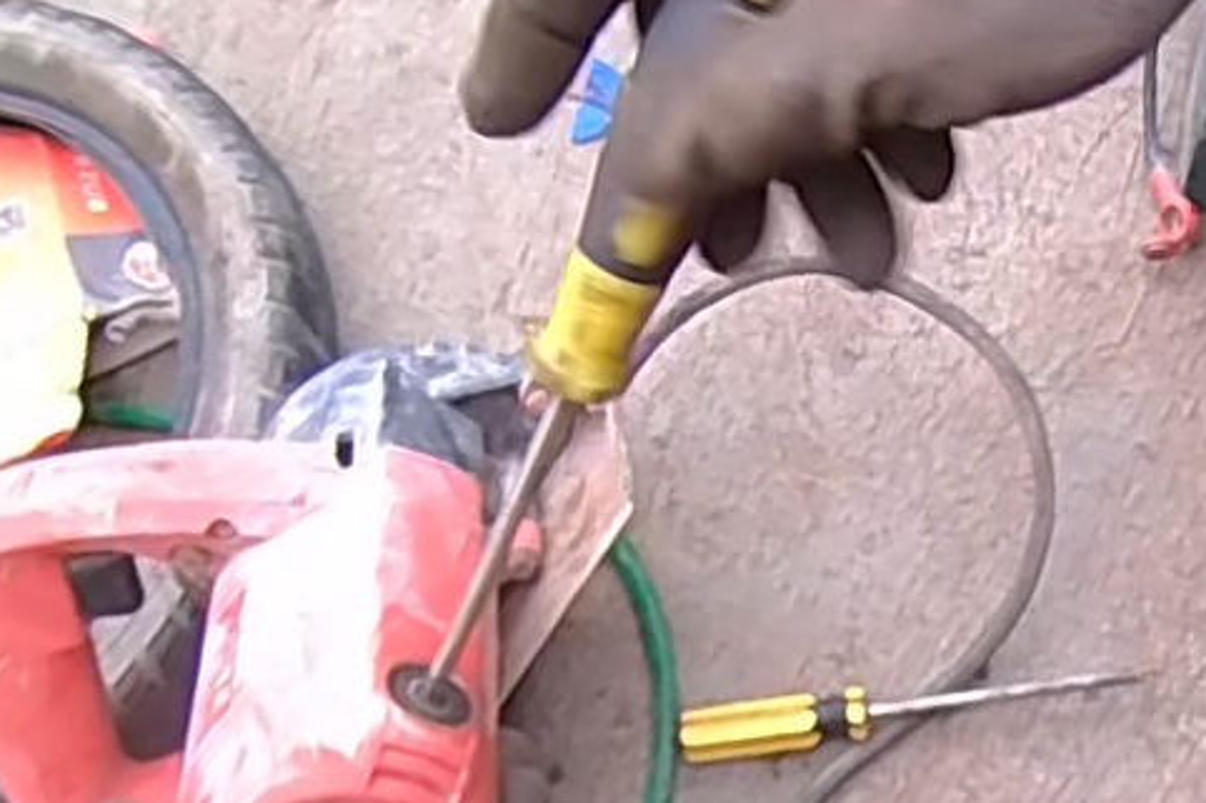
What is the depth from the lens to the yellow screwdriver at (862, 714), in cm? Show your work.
Edge pixels: (679, 743), (1139, 673)
Physical size across the view: about 16.4 cm
Apparent size = sqrt((1139 - 679)^2 + (743 - 673)^2) = 465 px
Focal length: about 1520 px
Distance = focal length * physical size / apparent size = 1520 * 16.4 / 465 = 53.6 cm
